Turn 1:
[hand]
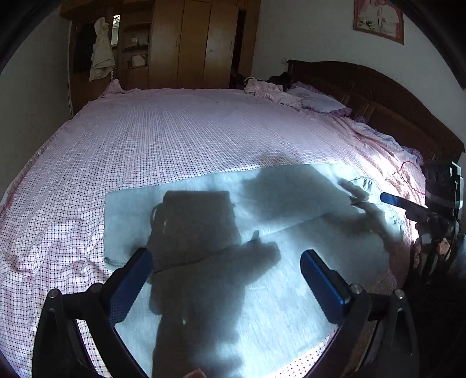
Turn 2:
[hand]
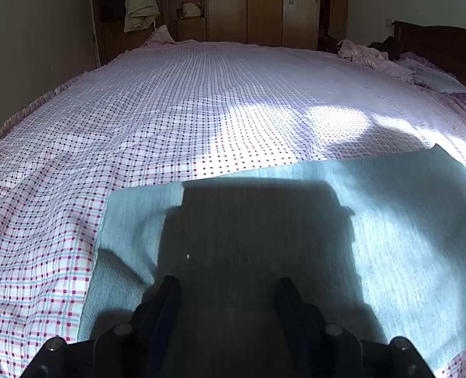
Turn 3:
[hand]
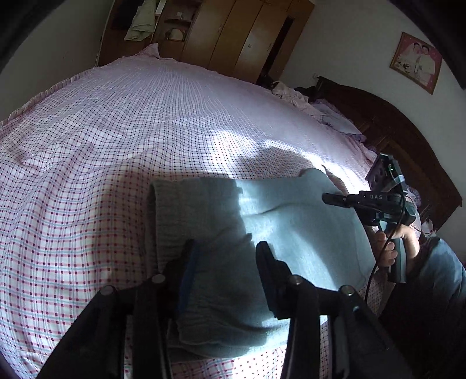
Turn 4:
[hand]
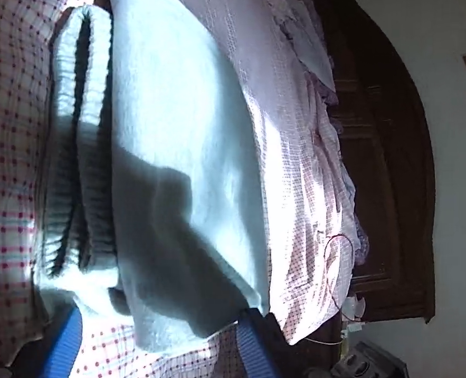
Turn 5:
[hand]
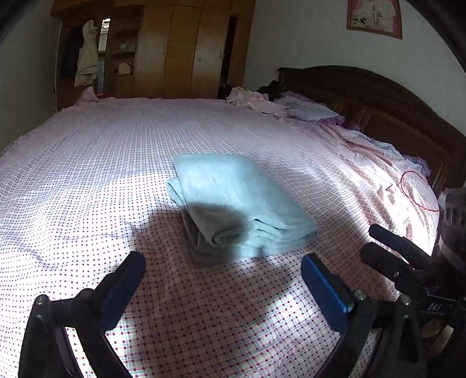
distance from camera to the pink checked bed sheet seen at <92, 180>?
The depth is 241 mm.
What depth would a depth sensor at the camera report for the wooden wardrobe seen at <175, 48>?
Estimated at 2085 mm.
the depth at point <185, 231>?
It's 197 mm away.
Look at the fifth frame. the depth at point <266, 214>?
Maybe 182 mm.
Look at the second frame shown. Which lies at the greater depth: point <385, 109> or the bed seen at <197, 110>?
Probably point <385, 109>.
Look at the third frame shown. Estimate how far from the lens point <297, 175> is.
Maybe 316 mm.
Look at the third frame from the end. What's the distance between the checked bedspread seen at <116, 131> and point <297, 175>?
Roughly 320 mm.
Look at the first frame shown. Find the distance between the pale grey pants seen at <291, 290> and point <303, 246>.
Straight line: 78 mm.
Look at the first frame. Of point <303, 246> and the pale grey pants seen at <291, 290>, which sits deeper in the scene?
I think point <303, 246>.
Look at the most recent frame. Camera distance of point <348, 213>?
I'd estimate 301 mm.
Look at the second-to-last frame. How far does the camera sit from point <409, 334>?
The depth is 1605 mm.
